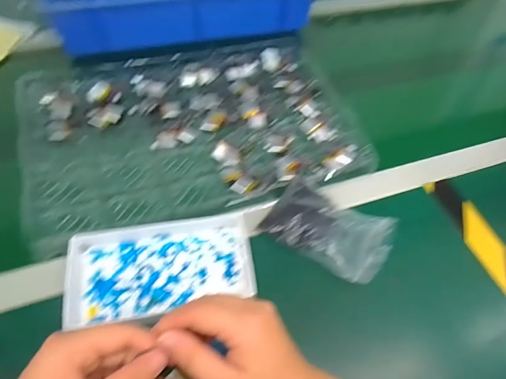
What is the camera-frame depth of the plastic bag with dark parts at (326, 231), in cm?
41.1
